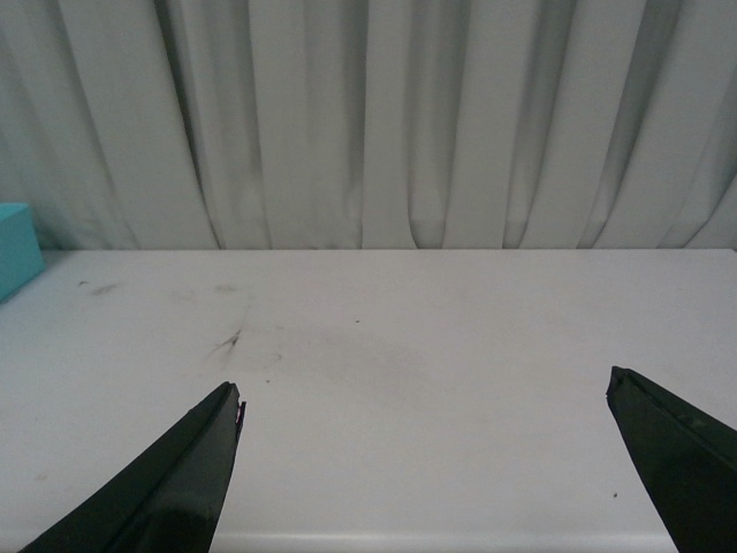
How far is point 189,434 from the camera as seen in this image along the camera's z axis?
81 mm

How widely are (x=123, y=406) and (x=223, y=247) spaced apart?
31.9 cm

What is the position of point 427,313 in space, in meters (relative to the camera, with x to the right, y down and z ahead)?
(0.074, 0.040, 0.578)

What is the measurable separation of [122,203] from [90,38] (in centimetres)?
20.9

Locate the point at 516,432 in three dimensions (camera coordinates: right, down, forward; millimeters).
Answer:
(133, 136, 413)

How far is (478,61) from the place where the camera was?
0.538m

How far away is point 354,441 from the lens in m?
0.404

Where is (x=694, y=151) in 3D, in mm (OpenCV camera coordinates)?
(427, -171, 594)

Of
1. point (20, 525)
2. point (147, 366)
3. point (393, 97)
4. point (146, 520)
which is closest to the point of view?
point (146, 520)

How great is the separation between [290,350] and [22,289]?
0.405m

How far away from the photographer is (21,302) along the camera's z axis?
0.593 m

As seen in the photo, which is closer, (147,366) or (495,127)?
(147,366)

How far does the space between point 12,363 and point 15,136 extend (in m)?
0.302

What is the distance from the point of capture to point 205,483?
0.083m

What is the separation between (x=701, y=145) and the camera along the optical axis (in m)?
0.589

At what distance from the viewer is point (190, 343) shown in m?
0.524

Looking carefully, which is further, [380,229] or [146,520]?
[380,229]

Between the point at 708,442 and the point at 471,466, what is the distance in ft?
1.096

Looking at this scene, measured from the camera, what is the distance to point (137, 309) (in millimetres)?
582

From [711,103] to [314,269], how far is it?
0.552m

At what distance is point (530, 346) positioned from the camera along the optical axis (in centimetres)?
52.0

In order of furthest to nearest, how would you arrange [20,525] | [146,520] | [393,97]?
[393,97]
[20,525]
[146,520]

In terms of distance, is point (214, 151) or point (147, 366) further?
point (214, 151)
